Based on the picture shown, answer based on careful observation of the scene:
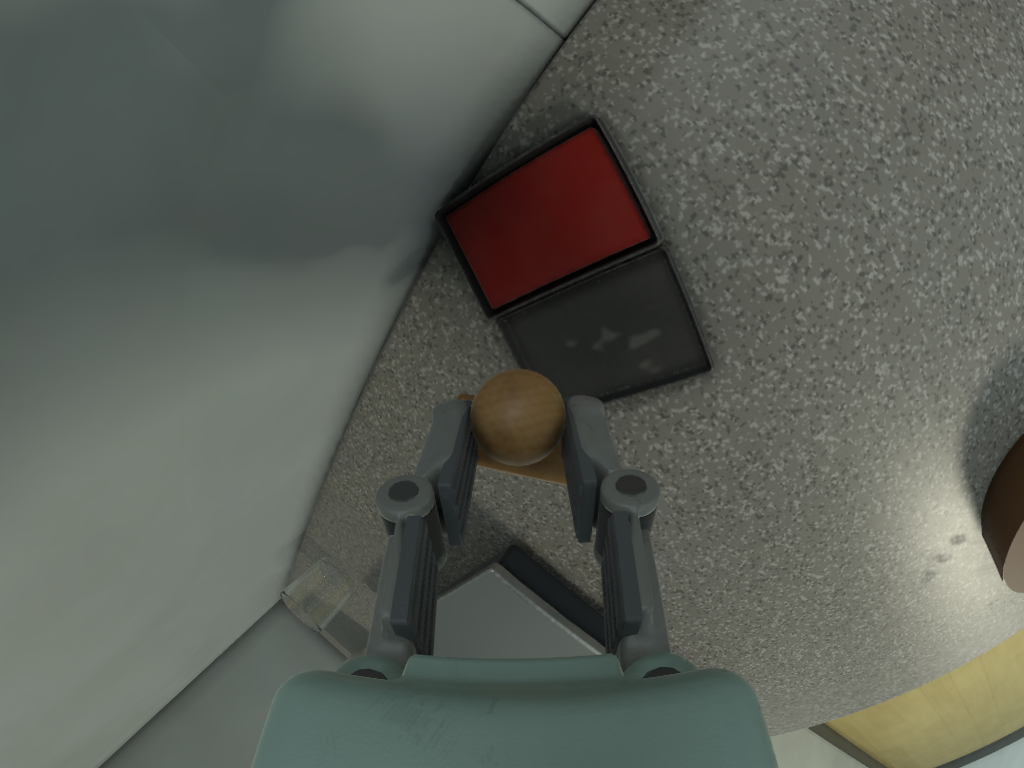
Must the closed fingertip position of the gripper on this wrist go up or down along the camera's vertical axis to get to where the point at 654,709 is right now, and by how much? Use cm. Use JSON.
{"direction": "down", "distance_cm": 1.9}

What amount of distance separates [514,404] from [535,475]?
0.210ft

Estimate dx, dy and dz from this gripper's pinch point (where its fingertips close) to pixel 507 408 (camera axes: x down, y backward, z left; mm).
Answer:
(-15, 10, 3)

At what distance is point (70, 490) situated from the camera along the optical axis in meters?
0.106

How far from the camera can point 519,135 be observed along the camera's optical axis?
0.206 meters

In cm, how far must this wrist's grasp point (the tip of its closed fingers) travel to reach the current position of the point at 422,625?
6.7

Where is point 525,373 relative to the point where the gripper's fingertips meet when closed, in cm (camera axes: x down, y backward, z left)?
(-2.5, 0.1, -0.2)

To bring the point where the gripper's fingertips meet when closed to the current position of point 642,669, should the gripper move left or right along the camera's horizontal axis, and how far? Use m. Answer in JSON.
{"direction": "right", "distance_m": 0.019}

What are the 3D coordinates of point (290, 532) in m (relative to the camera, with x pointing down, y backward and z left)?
(0.199, -0.492, 0.296)

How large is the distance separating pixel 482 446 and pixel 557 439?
0.077 feet

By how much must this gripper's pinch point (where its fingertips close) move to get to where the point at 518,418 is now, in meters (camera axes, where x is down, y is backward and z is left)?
(-0.012, 0.010, 0.000)

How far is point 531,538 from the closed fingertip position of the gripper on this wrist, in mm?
224

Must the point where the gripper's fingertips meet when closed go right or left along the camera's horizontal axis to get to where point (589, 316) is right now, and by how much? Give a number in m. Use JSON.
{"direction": "right", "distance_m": 0.041}

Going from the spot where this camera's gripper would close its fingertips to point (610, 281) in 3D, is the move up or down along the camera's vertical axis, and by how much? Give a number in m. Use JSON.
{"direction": "up", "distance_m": 0.077}

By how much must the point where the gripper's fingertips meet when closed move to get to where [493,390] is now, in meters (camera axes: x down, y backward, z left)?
(-0.020, 0.005, 0.008)

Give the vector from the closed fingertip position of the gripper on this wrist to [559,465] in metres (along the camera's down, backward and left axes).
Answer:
(0.013, -0.044, -0.018)

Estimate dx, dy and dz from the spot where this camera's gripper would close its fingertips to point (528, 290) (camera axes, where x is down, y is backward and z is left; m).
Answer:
(-0.073, -0.095, -0.007)

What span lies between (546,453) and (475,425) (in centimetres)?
2.4

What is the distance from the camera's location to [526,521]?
1.069 ft

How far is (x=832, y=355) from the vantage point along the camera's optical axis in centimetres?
17.8
